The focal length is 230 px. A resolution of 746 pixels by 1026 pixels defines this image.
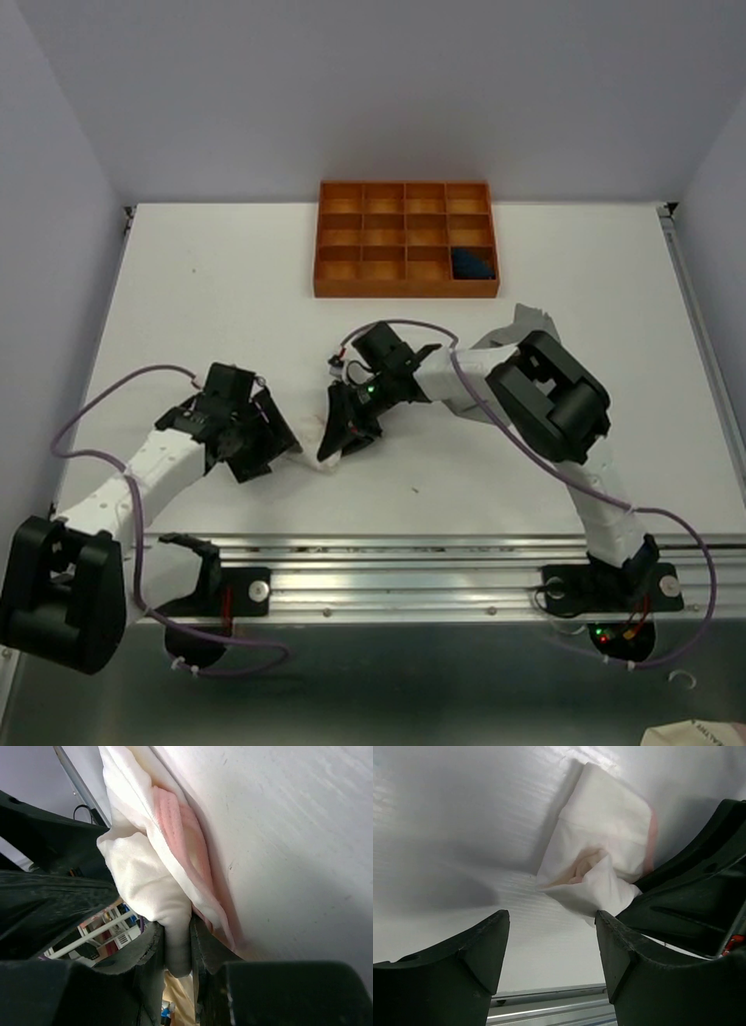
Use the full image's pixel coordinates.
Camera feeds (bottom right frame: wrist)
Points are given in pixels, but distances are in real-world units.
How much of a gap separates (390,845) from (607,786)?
123mm

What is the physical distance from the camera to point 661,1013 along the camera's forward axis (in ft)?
0.19

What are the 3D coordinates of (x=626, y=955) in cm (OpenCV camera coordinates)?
(2.2, 2.3, 7.7)

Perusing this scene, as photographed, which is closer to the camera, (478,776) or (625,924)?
(478,776)

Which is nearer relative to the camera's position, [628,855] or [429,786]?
[429,786]

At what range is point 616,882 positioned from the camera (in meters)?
0.15

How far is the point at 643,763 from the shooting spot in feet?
0.46

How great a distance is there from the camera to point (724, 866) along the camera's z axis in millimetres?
144

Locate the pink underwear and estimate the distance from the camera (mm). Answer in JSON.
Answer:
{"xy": [606, 845], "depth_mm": 159}

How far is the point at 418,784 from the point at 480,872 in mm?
55

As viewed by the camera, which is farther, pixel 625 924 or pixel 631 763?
pixel 625 924

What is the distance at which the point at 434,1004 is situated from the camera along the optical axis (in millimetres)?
62

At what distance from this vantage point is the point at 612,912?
158mm

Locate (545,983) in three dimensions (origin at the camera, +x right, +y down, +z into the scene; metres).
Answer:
(-0.016, 0.097, 0.234)

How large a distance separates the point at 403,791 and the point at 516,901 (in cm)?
9.0

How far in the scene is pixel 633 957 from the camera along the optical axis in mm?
73

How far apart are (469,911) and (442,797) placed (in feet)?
0.24

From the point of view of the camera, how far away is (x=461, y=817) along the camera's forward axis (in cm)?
11.9
